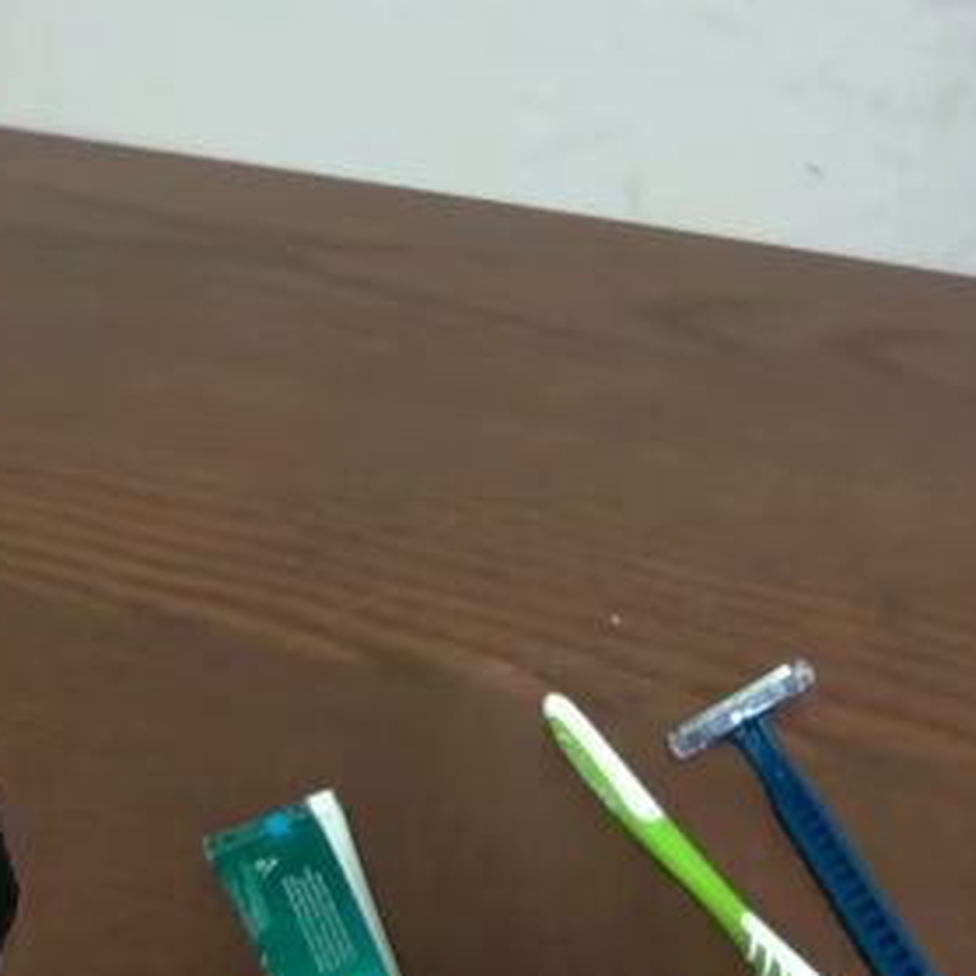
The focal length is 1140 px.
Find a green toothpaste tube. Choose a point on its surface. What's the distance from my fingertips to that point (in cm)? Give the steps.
Where the fingertips would meet: at (508, 831), depth ≈ 9.5 cm
Green toothpaste tube: at (288, 865), depth ≈ 26.3 cm
Ahead = object depth - fingertip depth = 26.3 - 9.5 = 16.8 cm
Right of the fingertips ≈ -5.3 cm
Down from the fingertips ≈ 6.8 cm
Distance = sqrt(ahead^2 + right^2 + down^2) = sqrt(16.8^2 + (-5.3)^2 + 6.8^2) = 18.9 cm
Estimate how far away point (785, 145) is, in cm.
57.5
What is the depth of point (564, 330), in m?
0.511
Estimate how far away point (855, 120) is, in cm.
56.2
